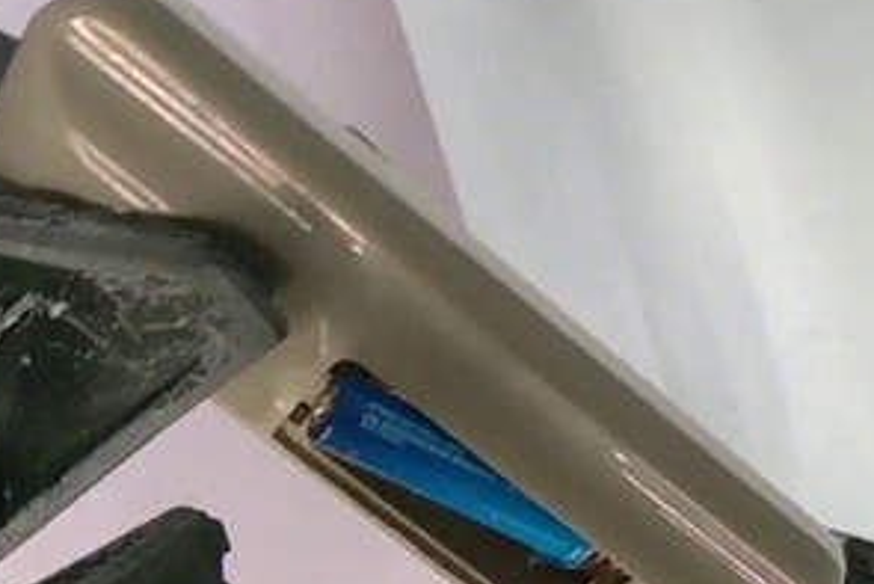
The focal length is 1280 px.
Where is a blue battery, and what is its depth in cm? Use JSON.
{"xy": [371, 428], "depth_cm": 16.7}
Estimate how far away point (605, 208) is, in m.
0.560
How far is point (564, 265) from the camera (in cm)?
62.4
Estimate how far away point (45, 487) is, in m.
0.182
